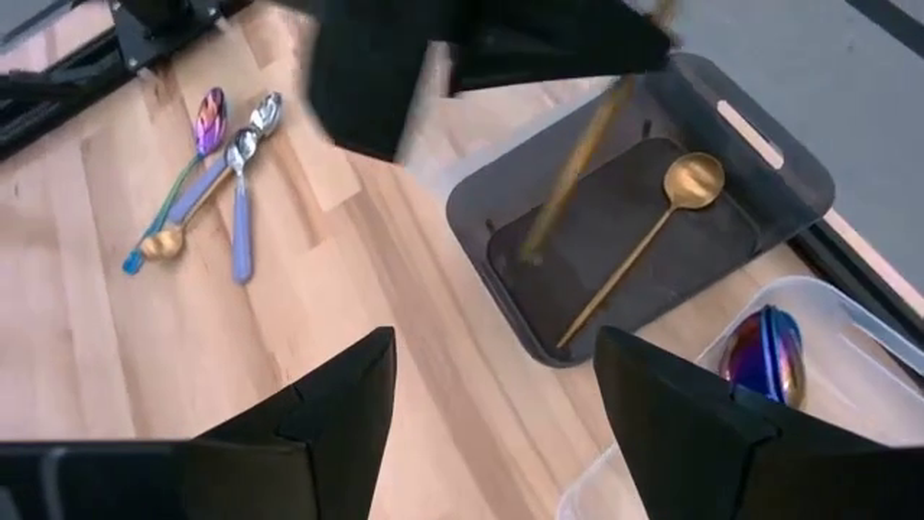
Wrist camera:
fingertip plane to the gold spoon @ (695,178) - 24.5 cm
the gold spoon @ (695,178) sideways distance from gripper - 16.4 cm right
